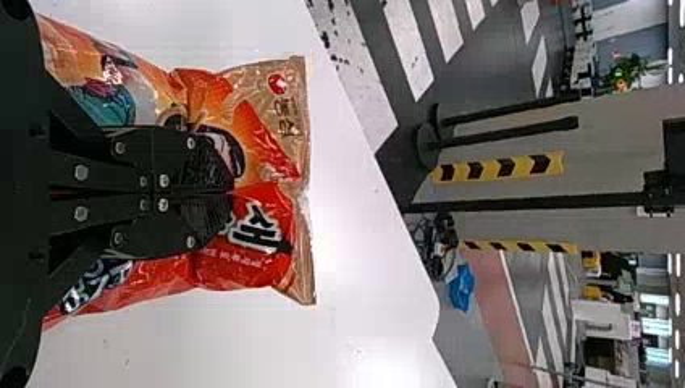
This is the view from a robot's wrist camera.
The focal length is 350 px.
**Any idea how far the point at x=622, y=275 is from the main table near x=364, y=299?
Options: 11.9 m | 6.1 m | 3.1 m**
11.9 m

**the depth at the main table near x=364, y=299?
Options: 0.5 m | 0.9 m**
0.5 m

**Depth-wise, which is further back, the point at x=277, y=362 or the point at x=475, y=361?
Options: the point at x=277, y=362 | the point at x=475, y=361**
the point at x=475, y=361

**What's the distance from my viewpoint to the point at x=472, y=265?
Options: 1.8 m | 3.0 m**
3.0 m

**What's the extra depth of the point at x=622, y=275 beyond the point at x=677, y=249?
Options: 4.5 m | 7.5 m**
7.5 m

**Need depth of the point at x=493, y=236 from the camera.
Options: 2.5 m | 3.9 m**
2.5 m

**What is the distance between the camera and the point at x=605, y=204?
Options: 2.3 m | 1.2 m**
1.2 m

